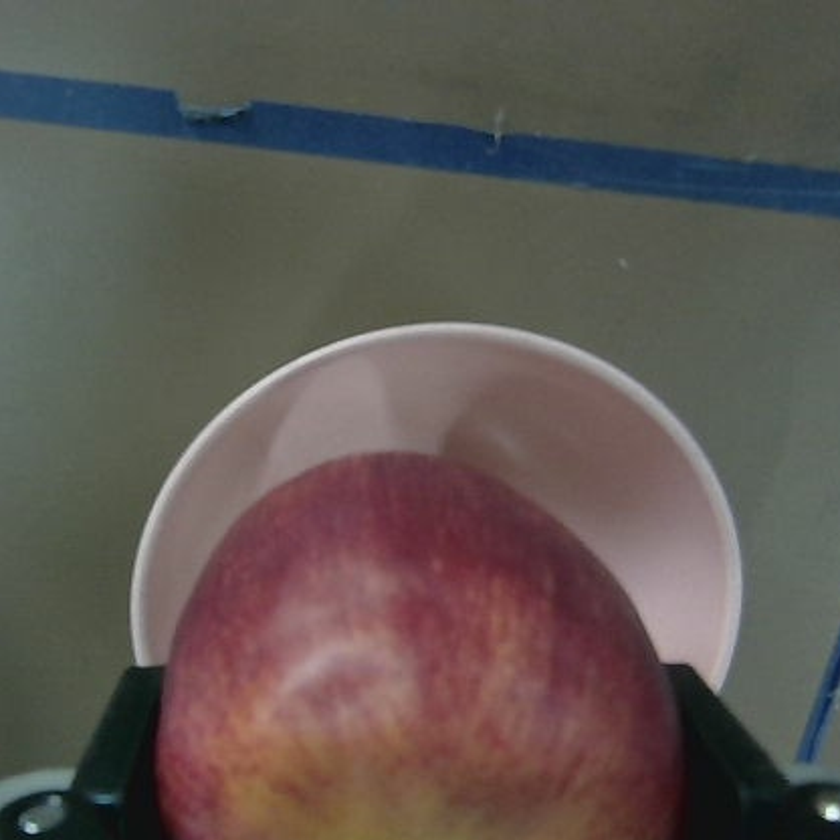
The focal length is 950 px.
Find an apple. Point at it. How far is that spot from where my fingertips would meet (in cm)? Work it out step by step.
Where the fingertips would meet: pixel (405, 710), depth ≈ 15.9 cm
Apple: pixel (423, 768), depth ≈ 10.3 cm
Forward = object depth - fingertip depth = 10.3 - 15.9 = -5.6 cm
Right of the fingertips ≈ -0.2 cm
Down from the fingertips ≈ -0.7 cm
Distance = sqrt(forward^2 + right^2 + down^2) = sqrt((-5.6)^2 + (-0.2)^2 + (-0.7)^2) = 5.6 cm
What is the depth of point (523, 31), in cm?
20.2
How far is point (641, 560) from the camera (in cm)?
23.6
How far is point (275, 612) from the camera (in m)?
0.114
